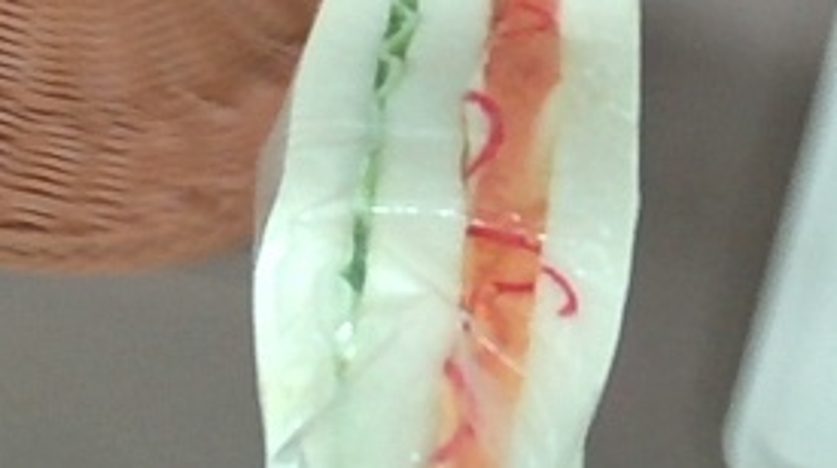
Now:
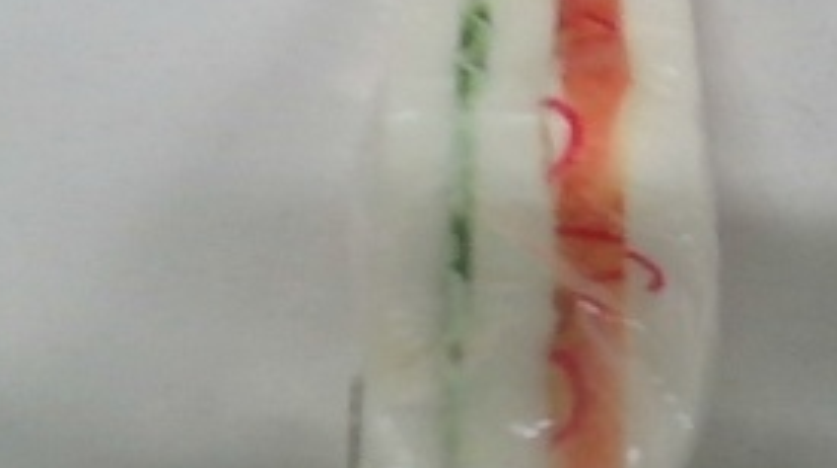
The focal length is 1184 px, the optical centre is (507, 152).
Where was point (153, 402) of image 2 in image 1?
out of view
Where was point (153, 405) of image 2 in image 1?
out of view
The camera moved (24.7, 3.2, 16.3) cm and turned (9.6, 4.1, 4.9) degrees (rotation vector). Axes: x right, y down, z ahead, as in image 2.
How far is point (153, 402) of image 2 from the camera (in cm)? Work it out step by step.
In image 1: out of view, so can't triangulate
Estimated depth ~ 24.1 cm
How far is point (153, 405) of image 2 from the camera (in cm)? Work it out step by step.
In image 1: out of view, so can't triangulate
Estimated depth ~ 24.1 cm
